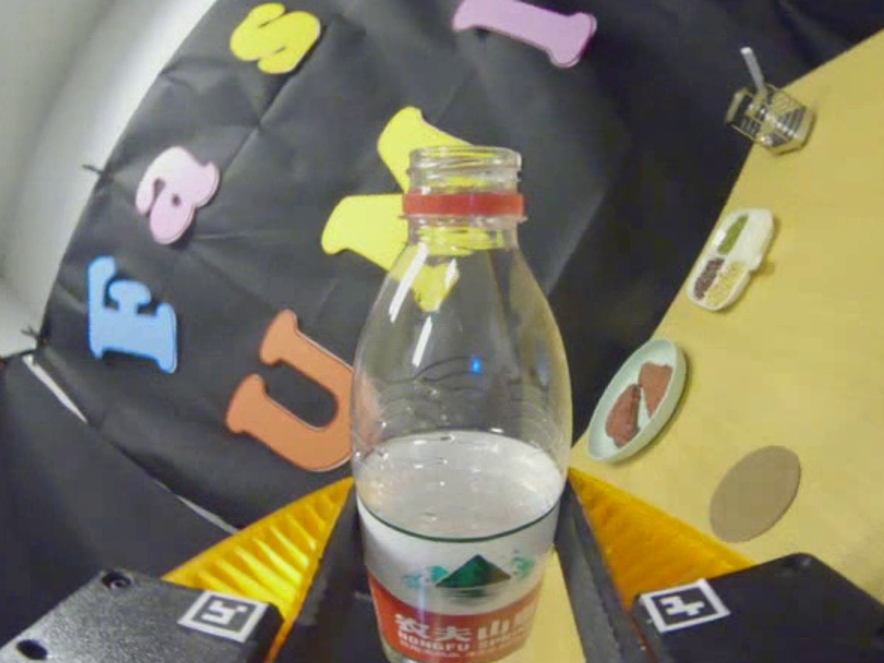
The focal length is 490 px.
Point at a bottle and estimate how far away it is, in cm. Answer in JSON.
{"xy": [461, 387], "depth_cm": 10.4}
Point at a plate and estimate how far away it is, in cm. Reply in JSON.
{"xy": [608, 450], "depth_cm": 56.8}
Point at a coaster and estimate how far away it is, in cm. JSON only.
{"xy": [755, 492], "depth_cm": 30.2}
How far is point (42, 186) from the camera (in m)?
1.17
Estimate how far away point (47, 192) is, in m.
1.16
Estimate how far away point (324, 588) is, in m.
0.08
